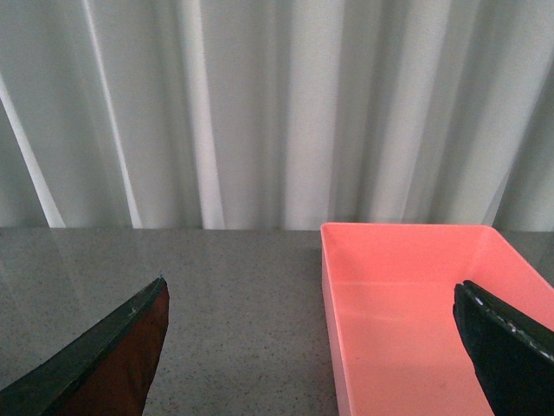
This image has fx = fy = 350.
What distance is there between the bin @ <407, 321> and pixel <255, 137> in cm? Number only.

37.6

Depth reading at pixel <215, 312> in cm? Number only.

47.6

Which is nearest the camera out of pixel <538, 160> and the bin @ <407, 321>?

bin @ <407, 321>

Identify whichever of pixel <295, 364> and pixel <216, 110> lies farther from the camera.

pixel <216, 110>

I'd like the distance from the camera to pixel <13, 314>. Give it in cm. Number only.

47.1

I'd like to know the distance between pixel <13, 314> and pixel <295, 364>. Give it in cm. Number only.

39.3

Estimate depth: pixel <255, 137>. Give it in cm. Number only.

59.8

